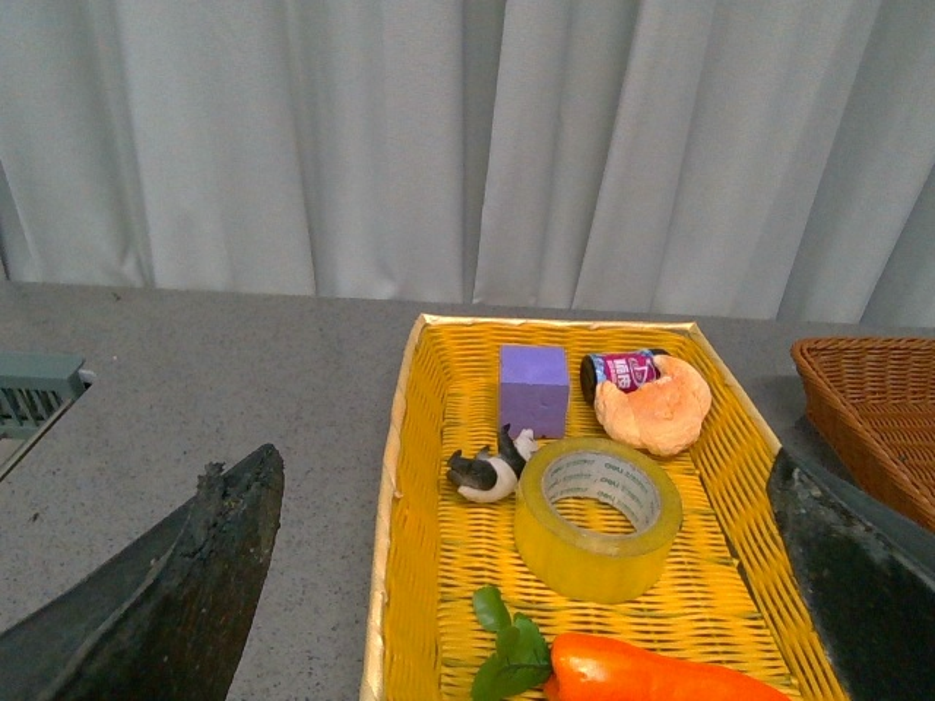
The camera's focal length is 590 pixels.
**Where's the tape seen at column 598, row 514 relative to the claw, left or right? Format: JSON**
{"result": "right"}

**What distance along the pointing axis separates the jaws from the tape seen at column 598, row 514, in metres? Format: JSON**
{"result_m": 0.248}

